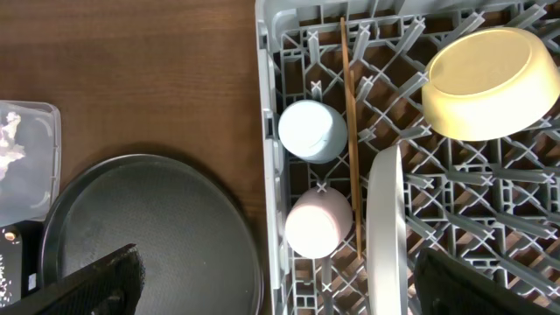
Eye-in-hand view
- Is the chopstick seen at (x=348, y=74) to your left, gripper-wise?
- no
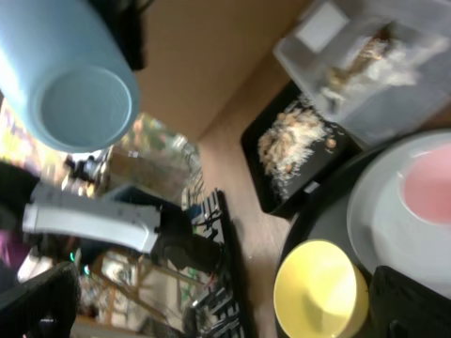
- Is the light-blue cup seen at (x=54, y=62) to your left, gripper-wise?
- yes
